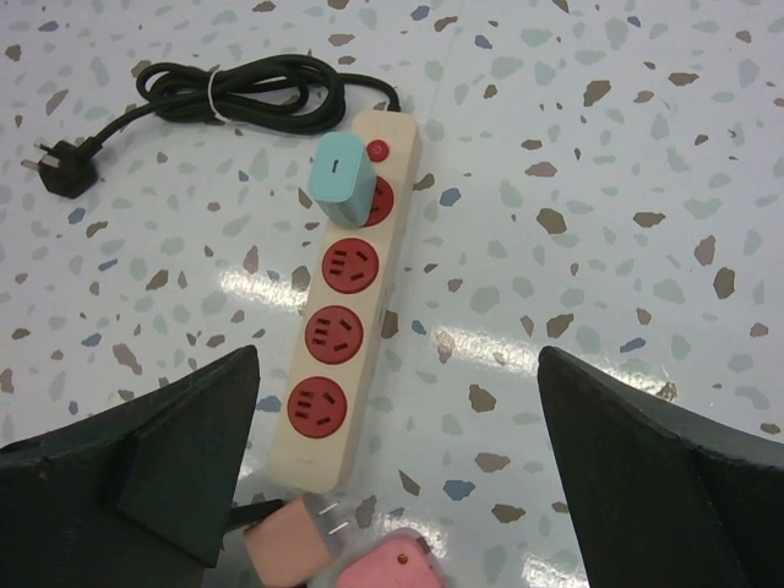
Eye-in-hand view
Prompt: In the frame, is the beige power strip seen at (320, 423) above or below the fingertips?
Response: The beige power strip seen at (320, 423) appears below the fingertips in the frame.

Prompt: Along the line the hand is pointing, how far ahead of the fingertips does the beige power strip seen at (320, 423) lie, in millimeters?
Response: 46 mm forward.

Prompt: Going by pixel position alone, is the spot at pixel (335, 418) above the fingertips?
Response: No.

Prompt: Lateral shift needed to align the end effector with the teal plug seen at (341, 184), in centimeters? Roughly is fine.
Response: Looks like 3 cm to the left.

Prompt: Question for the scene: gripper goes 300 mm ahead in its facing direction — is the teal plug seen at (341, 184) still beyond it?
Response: no

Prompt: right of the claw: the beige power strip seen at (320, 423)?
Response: no

